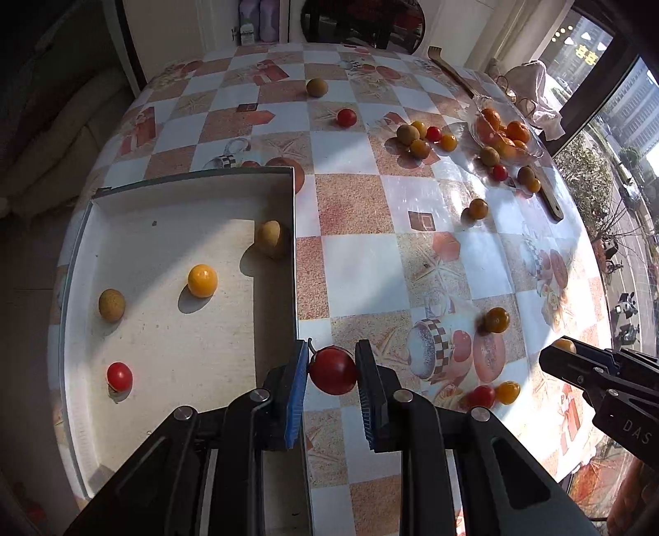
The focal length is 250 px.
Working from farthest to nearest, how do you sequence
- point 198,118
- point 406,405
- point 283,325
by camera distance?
point 198,118, point 283,325, point 406,405

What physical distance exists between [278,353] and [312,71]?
1.268ft

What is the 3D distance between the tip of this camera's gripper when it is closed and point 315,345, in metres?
0.049

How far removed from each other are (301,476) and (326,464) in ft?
0.070

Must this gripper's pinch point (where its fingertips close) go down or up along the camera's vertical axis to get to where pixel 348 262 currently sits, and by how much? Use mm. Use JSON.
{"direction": "up", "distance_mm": 50}

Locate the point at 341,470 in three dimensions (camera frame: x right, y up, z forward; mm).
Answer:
(7, -139, 150)

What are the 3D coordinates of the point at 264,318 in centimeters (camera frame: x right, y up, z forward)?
(-4.8, -2.6, 17.6)

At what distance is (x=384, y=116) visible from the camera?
0.263m

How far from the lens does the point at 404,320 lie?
18.9 cm

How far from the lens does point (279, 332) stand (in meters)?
0.174

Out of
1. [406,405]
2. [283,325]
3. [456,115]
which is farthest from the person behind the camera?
[456,115]

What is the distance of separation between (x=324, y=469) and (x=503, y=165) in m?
0.406

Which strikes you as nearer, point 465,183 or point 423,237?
point 423,237

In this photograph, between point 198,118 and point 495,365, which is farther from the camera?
point 198,118

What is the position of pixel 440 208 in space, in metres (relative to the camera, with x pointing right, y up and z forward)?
(0.106, 0.071, 0.226)

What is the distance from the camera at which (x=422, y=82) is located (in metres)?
0.314

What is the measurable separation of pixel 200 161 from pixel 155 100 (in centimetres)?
20.7

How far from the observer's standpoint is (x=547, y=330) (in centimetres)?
20.2

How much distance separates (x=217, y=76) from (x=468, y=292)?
45.8 centimetres

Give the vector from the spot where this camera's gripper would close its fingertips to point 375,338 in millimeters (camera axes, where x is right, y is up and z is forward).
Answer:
(32, -7, 52)

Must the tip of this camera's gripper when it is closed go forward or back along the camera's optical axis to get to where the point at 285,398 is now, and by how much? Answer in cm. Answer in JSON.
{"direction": "back", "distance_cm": 5.7}

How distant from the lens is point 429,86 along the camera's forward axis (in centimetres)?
31.2

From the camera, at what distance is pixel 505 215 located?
23.9cm

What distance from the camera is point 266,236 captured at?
17.1 centimetres

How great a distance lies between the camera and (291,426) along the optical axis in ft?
0.216

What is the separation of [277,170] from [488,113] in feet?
0.902

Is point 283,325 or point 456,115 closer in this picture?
point 283,325
